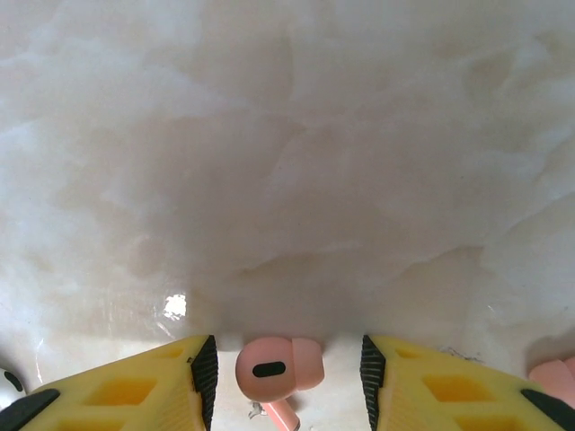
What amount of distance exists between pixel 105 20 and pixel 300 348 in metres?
0.087

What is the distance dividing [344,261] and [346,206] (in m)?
0.014

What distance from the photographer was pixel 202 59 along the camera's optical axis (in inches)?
2.94

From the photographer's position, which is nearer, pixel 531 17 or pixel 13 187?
pixel 531 17

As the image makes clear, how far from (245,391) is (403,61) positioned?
0.273ft

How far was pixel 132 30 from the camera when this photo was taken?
0.244 ft

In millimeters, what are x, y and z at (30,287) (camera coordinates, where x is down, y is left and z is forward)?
(19, 73, 99)

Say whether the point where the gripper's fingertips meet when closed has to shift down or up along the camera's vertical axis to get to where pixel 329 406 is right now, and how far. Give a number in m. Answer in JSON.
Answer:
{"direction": "down", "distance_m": 0.018}

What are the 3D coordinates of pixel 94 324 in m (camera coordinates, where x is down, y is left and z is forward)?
(0.030, 0.055, 0.100)

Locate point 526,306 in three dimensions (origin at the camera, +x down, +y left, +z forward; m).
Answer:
(0.021, -0.057, 0.083)

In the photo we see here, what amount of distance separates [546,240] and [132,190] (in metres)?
0.097

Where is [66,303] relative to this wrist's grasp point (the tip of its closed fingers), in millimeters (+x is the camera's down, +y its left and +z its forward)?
(-12, 63, 6)

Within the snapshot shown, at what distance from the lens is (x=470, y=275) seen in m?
0.083

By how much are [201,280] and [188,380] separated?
26 millimetres

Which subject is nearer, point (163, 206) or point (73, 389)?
point (73, 389)

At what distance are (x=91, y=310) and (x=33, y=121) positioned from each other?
0.052 meters

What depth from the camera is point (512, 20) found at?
6.6 cm

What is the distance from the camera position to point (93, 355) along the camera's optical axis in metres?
0.104

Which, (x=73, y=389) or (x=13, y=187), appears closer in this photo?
(x=73, y=389)

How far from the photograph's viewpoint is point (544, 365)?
8.5cm

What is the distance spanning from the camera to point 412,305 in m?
0.087

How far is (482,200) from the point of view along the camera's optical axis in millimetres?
77

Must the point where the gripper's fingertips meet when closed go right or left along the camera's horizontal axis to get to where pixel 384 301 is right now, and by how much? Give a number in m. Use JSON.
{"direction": "right", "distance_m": 0.023}

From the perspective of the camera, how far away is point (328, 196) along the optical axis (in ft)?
0.265

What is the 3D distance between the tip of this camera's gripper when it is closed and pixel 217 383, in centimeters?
2.6
